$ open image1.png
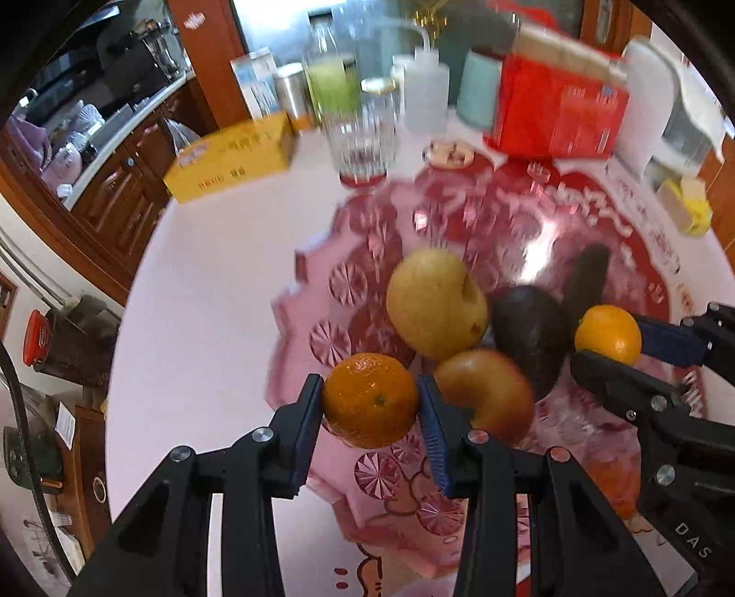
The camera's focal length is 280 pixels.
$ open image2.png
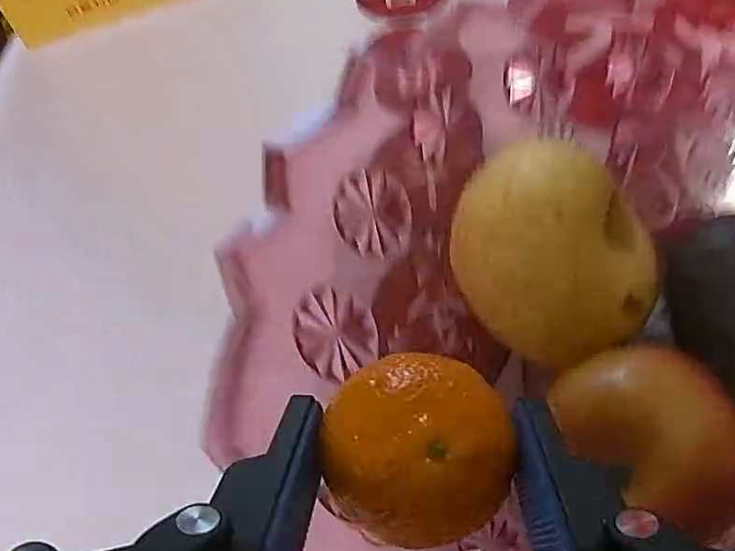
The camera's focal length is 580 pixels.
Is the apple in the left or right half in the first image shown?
right

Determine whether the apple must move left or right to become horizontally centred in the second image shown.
left

